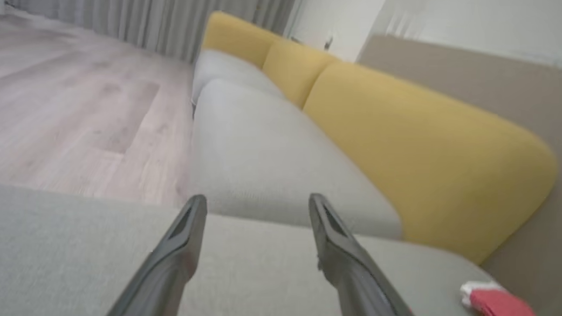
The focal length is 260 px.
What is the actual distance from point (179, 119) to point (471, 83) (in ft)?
4.794

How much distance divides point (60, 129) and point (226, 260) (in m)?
1.155

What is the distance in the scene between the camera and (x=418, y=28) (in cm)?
178.9

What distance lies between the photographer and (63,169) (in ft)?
2.733

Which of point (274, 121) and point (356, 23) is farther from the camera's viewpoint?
point (356, 23)

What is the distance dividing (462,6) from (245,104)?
1364 mm

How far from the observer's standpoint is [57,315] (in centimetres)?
18.2

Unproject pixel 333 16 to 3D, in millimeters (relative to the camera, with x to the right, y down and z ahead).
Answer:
(429, -1169, 2323)

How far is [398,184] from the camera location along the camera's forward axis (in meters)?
0.872

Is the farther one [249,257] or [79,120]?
[79,120]

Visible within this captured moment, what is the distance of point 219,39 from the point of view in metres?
2.529

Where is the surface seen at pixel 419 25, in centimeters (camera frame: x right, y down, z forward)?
(86.8, -83.1, 178.6)

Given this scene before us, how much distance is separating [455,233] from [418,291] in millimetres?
411

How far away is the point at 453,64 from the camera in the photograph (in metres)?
1.189

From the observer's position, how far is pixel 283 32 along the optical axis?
11.478ft

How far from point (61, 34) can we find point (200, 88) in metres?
1.806

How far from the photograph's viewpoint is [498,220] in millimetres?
743

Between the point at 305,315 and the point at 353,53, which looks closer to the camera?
the point at 305,315

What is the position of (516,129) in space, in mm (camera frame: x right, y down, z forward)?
(610, -73, 724)

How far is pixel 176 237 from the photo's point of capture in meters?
0.080

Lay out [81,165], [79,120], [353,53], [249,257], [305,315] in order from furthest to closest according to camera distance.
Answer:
[353,53] > [79,120] > [81,165] > [249,257] > [305,315]

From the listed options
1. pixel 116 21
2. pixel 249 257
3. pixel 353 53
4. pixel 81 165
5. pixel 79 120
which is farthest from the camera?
pixel 116 21

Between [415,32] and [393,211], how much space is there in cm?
148.7
